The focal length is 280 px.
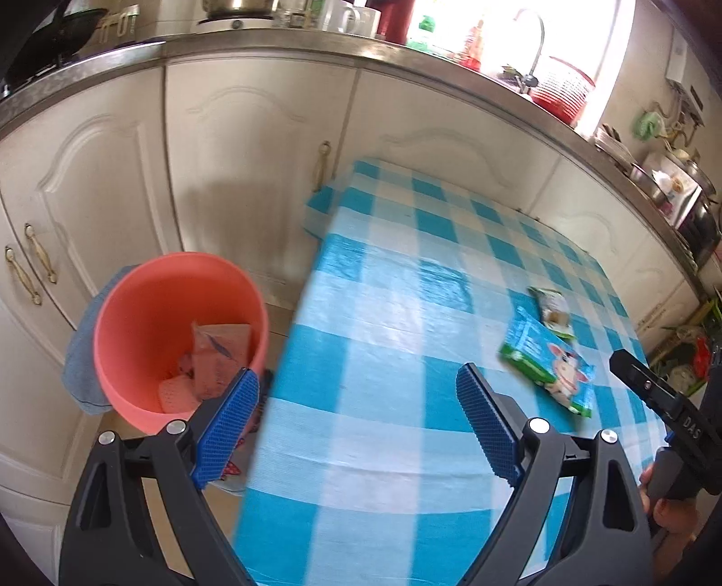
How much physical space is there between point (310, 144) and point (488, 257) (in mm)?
370

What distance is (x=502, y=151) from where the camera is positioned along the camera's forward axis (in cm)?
40.4

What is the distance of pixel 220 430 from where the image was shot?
0.241 ft

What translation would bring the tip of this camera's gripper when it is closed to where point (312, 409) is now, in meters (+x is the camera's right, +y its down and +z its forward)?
(-0.026, 0.033, 0.021)

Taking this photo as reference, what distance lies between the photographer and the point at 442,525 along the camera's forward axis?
11.5cm

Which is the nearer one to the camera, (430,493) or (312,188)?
(430,493)

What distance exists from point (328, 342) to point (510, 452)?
14.1cm

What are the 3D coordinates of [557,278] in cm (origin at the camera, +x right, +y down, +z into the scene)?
(31.0, -2.5, 34.6)

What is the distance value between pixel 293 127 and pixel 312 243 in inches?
10.84

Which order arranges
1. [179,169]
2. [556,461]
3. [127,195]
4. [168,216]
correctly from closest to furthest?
[556,461], [127,195], [179,169], [168,216]

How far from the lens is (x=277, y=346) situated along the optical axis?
0.80 metres

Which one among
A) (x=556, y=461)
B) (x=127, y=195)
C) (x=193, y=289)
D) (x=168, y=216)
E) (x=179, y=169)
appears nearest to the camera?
(x=556, y=461)

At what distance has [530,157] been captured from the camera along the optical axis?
1.303ft

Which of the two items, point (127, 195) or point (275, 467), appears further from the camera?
point (127, 195)

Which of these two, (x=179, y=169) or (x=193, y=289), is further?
(x=179, y=169)

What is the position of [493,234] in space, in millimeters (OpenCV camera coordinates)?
(203, -89, 369)

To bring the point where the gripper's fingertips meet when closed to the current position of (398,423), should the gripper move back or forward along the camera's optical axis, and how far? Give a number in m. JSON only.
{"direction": "forward", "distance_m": 0.027}

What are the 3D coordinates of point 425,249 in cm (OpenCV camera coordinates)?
(7.5, -4.9, 29.1)

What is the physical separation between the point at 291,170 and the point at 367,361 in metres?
0.45

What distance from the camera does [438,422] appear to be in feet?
0.53

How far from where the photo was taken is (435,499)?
0.415 feet

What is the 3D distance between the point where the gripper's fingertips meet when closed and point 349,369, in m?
0.05

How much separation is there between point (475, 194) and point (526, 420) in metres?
0.49

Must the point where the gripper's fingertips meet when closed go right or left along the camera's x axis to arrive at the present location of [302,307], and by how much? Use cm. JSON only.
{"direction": "left", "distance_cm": 4.0}

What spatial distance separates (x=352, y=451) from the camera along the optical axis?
0.14 metres

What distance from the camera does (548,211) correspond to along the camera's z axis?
0.47m

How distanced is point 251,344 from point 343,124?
1.288ft
